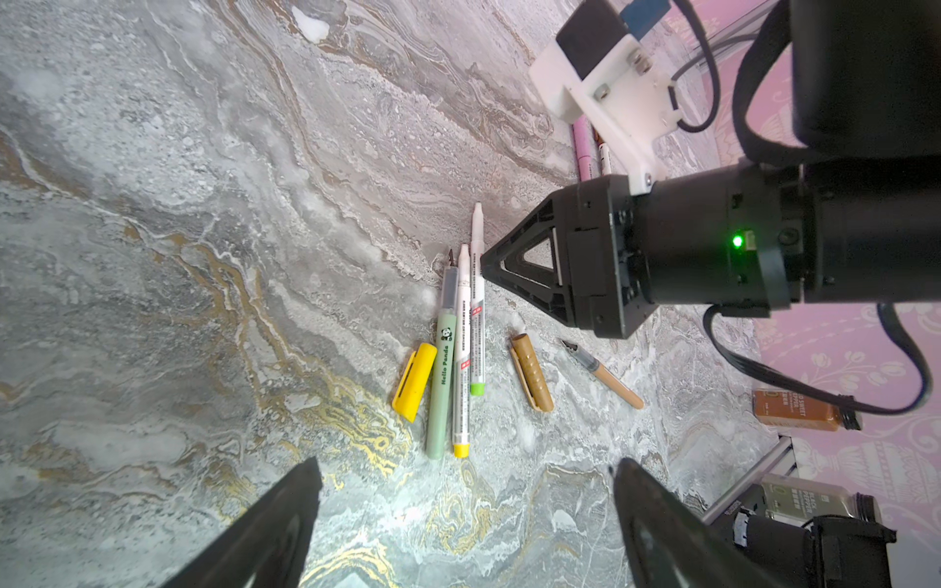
approach-axis distance from fingertips to the tan pen near (580,354) (mm): 166
axial distance tip to the white yellow-ended pen near (462,346) (mm): 118
